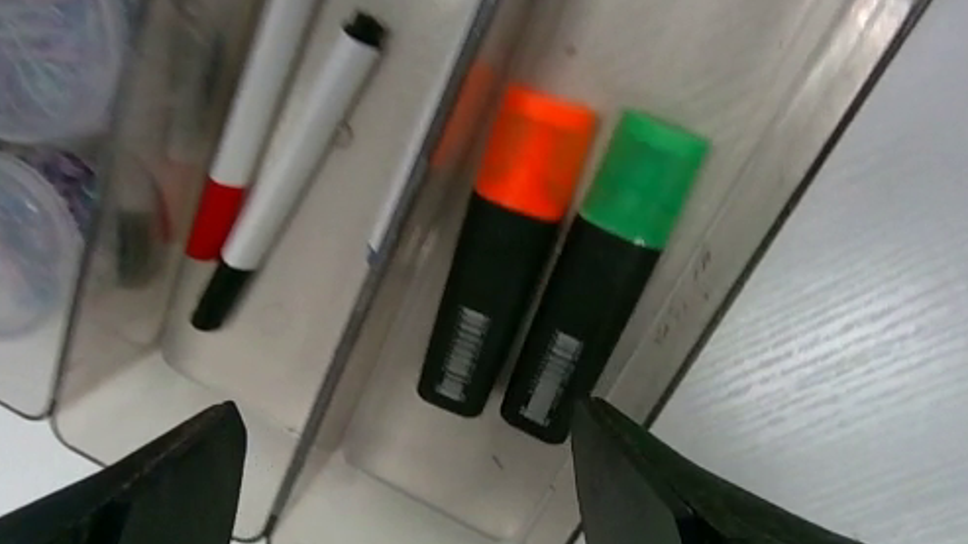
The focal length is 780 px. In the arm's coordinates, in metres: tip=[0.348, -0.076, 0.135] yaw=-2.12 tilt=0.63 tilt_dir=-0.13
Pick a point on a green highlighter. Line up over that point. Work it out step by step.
Green highlighter: pixel (623, 222)
Spot straight below the gripper: (502, 292)
Gap right in the picture: about 0.034 m
Gap up in the picture: about 0.022 m
Picture right, in the arm's axes = (cos(yaw), sin(yaw)) = (cos(-2.12), sin(-2.12)) = (-0.522, -0.853)
Picture up, in the arm's axes = (-sin(yaw), cos(yaw)) = (0.853, -0.522)
Move = gap right * picture right + gap up * picture up = 0.034 * (-0.522, -0.853) + 0.022 * (0.853, -0.522) = (0.001, -0.040) m
New position = tip + move = (0.348, -0.076) + (0.001, -0.040) = (0.349, -0.116) m
Distance to move = sqrt(0.001^2 + (-0.040)^2) = 0.040 m
Already lined up (within 0.02 m)? 0.040 >= 0.02, so no
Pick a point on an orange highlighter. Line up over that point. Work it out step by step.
Orange highlighter: pixel (540, 138)
Spot straight below the gripper: (502, 292)
Gap right in the picture: about 0.010 m
Gap up in the picture: about 0.045 m
Picture right, in the arm's axes = (cos(yaw), sin(yaw)) = (cos(-2.12), sin(-2.12)) = (-0.522, -0.853)
Picture up, in the arm's axes = (-sin(yaw), cos(yaw)) = (0.853, -0.522)
Move = gap right * picture right + gap up * picture up = 0.010 * (-0.522, -0.853) + 0.045 * (0.853, -0.522) = (0.033, -0.032) m
New position = tip + move = (0.348, -0.076) + (0.033, -0.032) = (0.381, -0.108) m
Distance to move = sqrt(0.033^2 + (-0.032)^2) = 0.046 m
Already lined up (within 0.02 m)? 0.046 >= 0.02, so no
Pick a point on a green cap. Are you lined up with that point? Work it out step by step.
Green cap: pixel (646, 177)
Spot straight below the gripper: (502, 292)
Gap right in the picture: about 0.039 m
Gap up in the picture: about 0.034 m
Picture right, in the arm's axes = (cos(yaw), sin(yaw)) = (cos(-2.12), sin(-2.12)) = (-0.522, -0.853)
Picture up, in the arm's axes = (-sin(yaw), cos(yaw)) = (0.853, -0.522)
Move = gap right * picture right + gap up * picture up = 0.039 * (-0.522, -0.853) + 0.034 * (0.853, -0.522) = (0.009, -0.051) m
New position = tip + move = (0.348, -0.076) + (0.009, -0.051) = (0.357, -0.127) m
Distance to move = sqrt(0.009^2 + (-0.051)^2) = 0.052 m
Lined up (within 0.02 m)? 0.052 >= 0.02, so no
